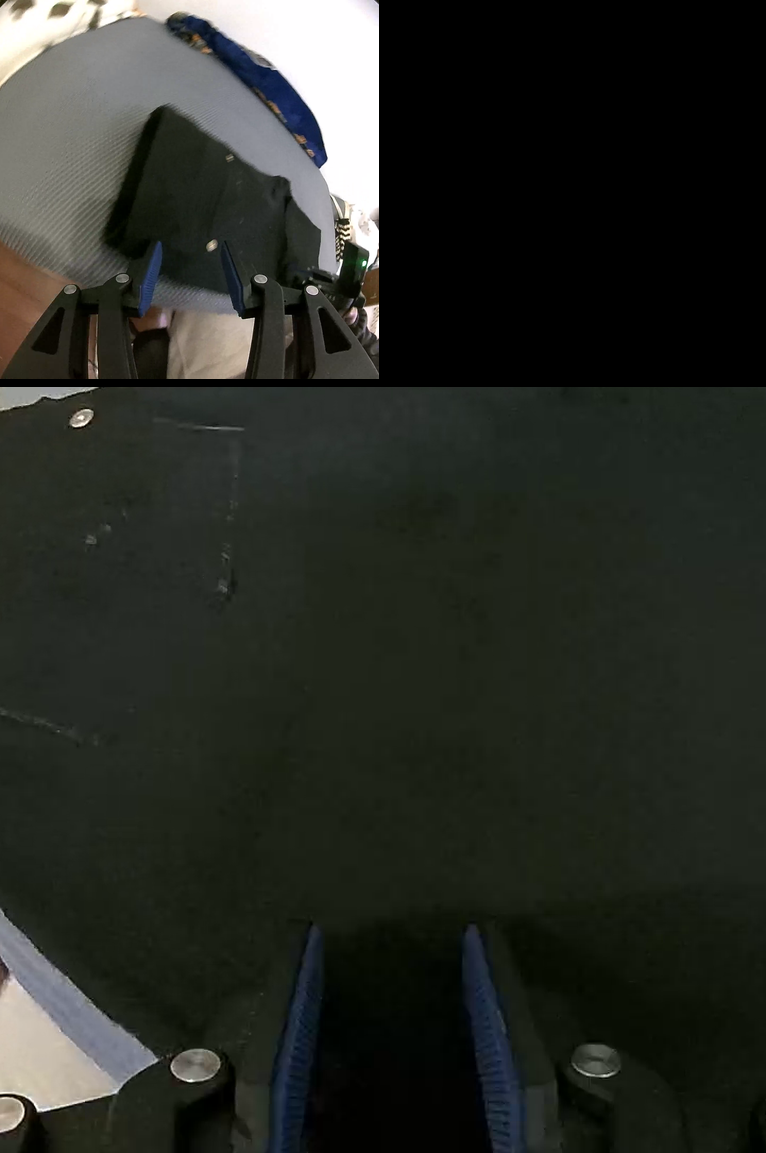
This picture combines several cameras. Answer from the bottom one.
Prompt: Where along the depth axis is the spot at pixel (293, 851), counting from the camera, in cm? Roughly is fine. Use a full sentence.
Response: The camera is separated from the spot at pixel (293, 851) by 14 cm.

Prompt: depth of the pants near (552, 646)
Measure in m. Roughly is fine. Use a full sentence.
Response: From the viewpoint of this photo, the pants near (552, 646) is 0.14 m away.

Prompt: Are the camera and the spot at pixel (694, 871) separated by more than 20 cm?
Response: No.

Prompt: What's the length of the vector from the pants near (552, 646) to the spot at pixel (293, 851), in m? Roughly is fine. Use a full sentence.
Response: The estimated distance from the spot at pixel (293, 851) to the pants near (552, 646) is 0.07 m.

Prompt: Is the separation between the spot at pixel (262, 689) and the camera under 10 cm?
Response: No.

